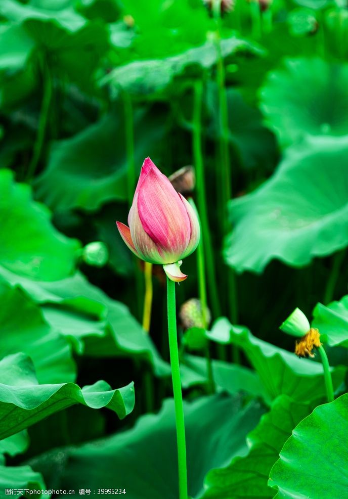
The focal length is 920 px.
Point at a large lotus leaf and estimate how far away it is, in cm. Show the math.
Position in the image: (168, 67)
Edges: (101, 86), (249, 43)
Size in pixels = √((249 − 101)² + (86 − 43)²) = 154 px
True size ≈ 27.3 cm
Distance = focal length × true size ÷ size in pixels = 920 × 27.3 ÷ 154 = 163.1 cm
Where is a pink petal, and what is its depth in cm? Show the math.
Position in the image: (163, 214)
Edges: (148, 172), (179, 259)
Size in pixels = √((179 − 148)² + (259 − 172)²) = 92 px
True size ≈ 9.5 cm
Distance = focal length × true size ÷ size in pixels = 920 × 9.5 ÷ 92 = 95.0 cm
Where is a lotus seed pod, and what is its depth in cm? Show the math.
Position in the image: (193, 314)
Edges: (181, 305), (208, 325)
Size in pixels = √((208 − 181)² + (325 − 305)²) = 34 px
True size ≈ 5.3 cm
Distance = focal length × true size ÷ size in pixels = 920 × 5.3 ÷ 34 = 143.4 cm
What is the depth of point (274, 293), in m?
2.02
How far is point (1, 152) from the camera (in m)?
2.14
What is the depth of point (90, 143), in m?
2.09
